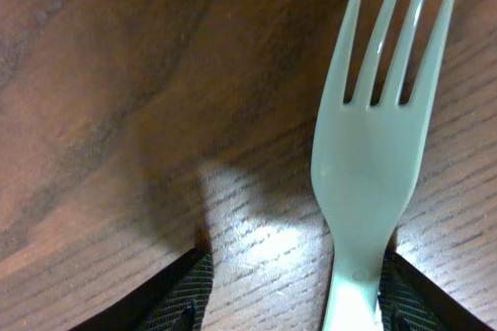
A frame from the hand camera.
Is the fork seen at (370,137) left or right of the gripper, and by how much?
right by 1.8 centimetres
